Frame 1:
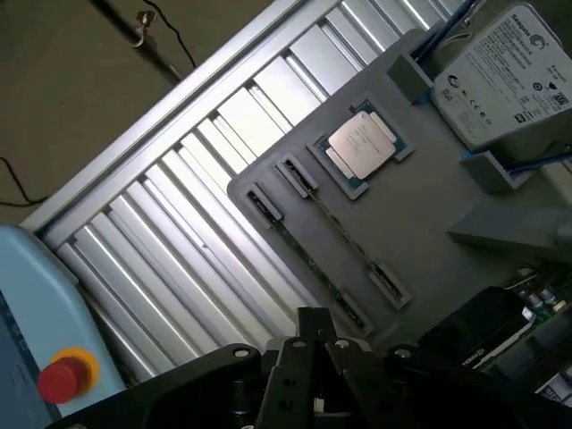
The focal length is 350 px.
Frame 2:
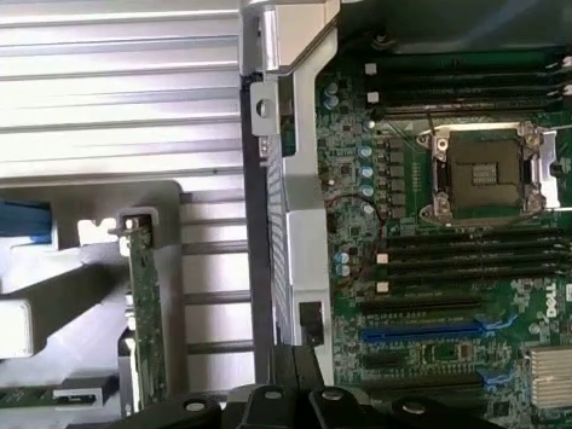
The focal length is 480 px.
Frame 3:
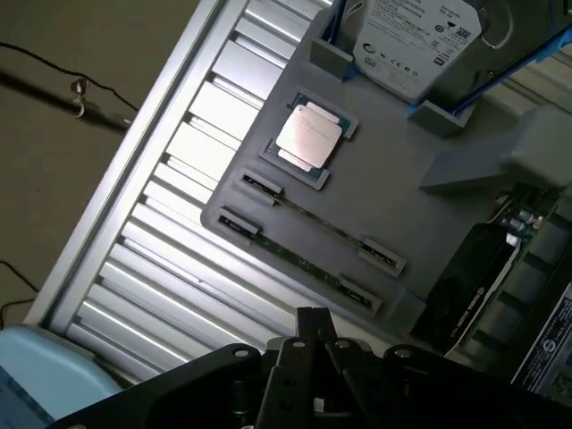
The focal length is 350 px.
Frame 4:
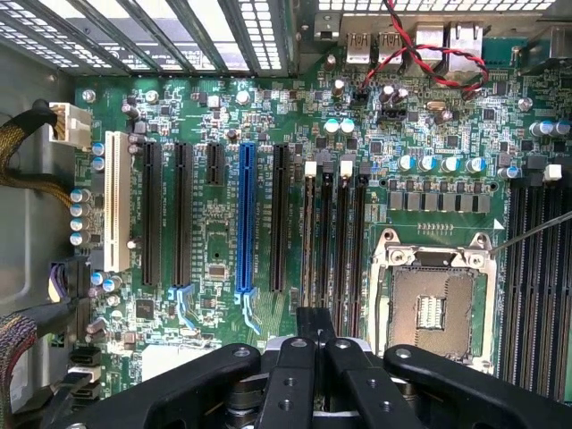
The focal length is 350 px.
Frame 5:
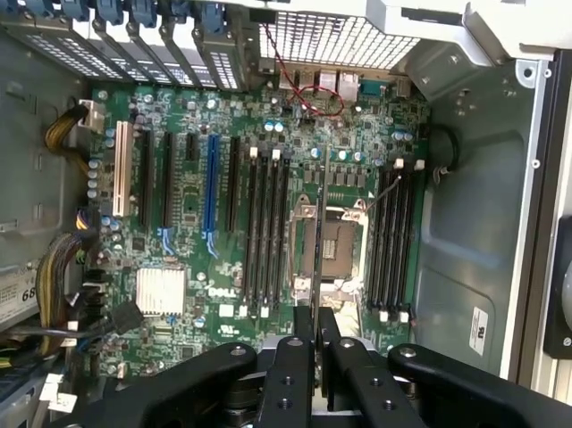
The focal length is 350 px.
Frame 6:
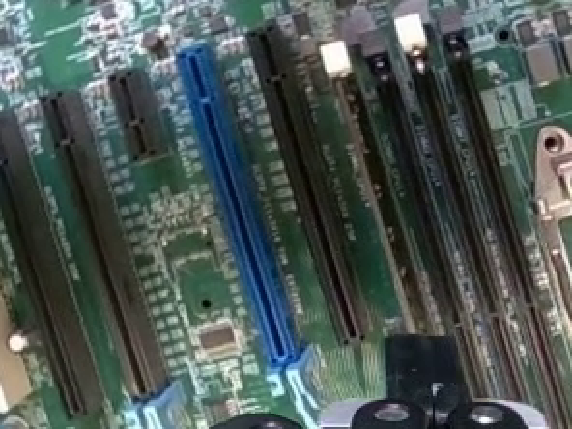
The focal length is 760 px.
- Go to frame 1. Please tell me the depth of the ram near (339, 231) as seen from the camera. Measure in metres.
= 0.286
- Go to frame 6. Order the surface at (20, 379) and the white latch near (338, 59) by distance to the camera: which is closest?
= white latch near (338, 59)
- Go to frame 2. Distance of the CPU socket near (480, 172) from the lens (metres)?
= 0.369
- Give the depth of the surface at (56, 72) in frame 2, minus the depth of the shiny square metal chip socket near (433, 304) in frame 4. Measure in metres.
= 0.144
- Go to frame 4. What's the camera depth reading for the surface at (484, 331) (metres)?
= 0.216
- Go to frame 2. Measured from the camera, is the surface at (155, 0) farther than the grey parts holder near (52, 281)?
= Yes.
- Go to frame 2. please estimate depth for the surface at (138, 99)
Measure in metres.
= 0.366
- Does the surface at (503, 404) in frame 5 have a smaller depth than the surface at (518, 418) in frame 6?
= Yes.
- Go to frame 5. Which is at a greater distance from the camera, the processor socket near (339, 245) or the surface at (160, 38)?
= processor socket near (339, 245)
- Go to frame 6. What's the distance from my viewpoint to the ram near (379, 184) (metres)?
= 0.211
